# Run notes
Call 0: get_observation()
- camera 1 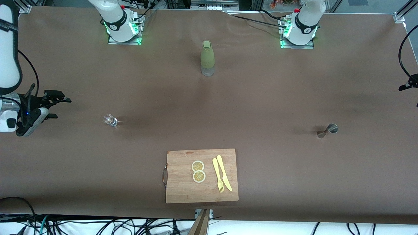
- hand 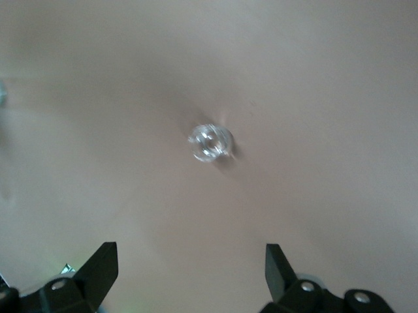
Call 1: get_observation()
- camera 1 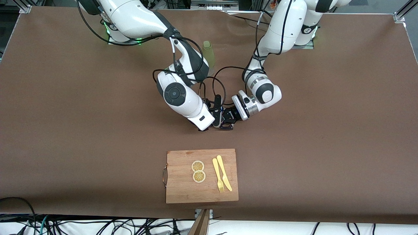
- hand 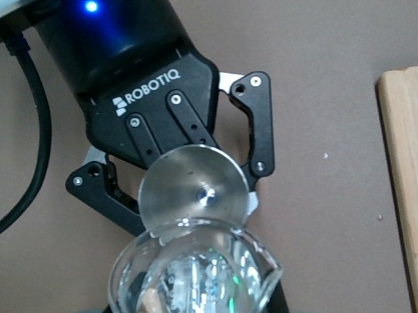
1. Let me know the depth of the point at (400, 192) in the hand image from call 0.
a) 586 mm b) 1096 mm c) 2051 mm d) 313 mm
d)
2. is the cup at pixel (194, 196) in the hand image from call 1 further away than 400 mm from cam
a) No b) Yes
a)
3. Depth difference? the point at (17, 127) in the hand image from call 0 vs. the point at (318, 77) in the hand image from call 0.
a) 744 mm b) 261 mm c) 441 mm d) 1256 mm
b)
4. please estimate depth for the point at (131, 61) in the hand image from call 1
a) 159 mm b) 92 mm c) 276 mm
a)
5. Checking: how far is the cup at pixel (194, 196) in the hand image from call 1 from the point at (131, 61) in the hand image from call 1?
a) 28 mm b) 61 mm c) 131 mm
b)
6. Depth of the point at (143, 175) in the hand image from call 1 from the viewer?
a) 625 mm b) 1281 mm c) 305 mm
c)
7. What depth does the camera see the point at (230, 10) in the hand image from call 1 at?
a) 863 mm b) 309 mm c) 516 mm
b)
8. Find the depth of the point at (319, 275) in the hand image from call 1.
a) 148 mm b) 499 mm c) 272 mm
c)
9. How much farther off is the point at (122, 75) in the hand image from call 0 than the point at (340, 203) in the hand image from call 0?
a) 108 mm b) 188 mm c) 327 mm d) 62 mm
a)
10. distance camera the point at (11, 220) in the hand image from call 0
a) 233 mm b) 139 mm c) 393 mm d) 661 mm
d)
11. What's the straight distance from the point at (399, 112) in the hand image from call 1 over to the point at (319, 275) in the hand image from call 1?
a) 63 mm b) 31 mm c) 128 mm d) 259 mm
c)
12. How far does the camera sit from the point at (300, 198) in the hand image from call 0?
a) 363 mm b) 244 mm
a)
